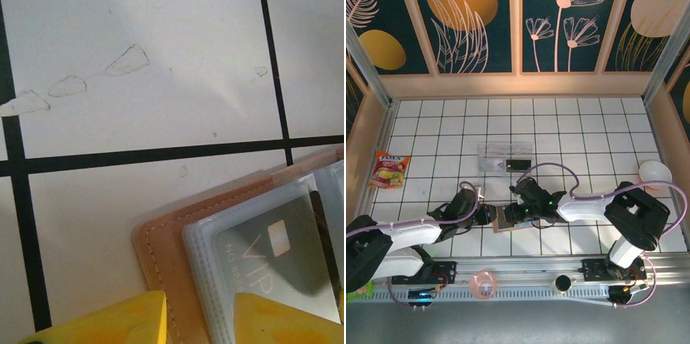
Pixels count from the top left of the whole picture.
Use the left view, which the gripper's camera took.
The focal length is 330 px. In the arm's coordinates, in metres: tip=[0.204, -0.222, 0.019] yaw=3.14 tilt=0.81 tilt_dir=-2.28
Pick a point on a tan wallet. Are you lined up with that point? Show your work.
Tan wallet: at (167, 262)
Spot straight below the gripper: (185, 303)
Gap right in the picture ≈ -0.006 m
Gap up in the picture ≈ 0.013 m
Picture right, in the arm's axes = (cos(yaw), sin(yaw)) = (cos(3.14), sin(3.14)) = (-1.000, 0.002)
Picture up, in the arm's axes = (-sin(yaw), cos(yaw)) = (-0.002, -1.000)
Move = gap right × picture right + gap up × picture up = -0.006 × (-1.000, 0.002) + 0.013 × (-0.002, -1.000) = (0.006, -0.013) m
New position = tip + move = (0.204, -0.222) + (0.006, -0.013) = (0.210, -0.235) m
Distance to move = √(0.006² + (-0.013)²) = 0.014 m
Lined up (within 0.02 m)? 0.014 < 0.02, so yes
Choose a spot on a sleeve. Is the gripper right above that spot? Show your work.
Sleeve: at (279, 253)
Spot straight below the gripper: (185, 303)
Gap right in the picture ≈ 0.034 m
Gap up in the picture ≈ 0.014 m
Picture right, in the arm's axes = (cos(yaw), sin(yaw)) = (cos(3.14), sin(3.14)) = (-1.000, 0.002)
Picture up, in the arm's axes = (-sin(yaw), cos(yaw)) = (-0.002, -1.000)
Move = gap right × picture right + gap up × picture up = 0.034 × (-1.000, 0.002) + 0.014 × (-0.002, -1.000) = (-0.034, -0.014) m
New position = tip + move = (0.204, -0.222) + (-0.034, -0.014) = (0.170, -0.236) m
Distance to move = √((-0.034)² + (-0.014)²) = 0.037 m
Lined up (within 0.02 m)? 0.037 ≥ 0.02, so no
